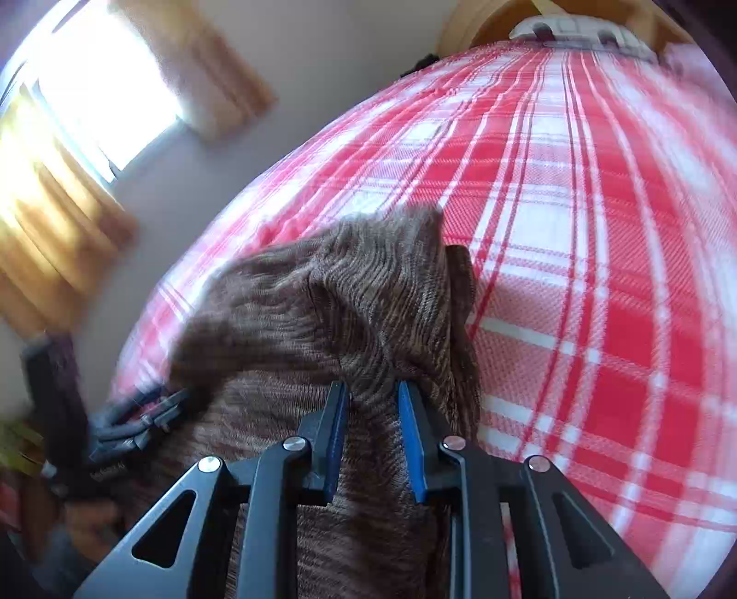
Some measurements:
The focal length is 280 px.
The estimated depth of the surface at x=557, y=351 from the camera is 0.110 metres.
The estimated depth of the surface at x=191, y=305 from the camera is 0.306 metres.
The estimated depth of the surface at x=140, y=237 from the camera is 0.863 metres.
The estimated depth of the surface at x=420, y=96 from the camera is 0.446 metres.
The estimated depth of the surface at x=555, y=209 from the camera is 0.155 metres.
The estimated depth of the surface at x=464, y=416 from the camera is 0.102 metres.
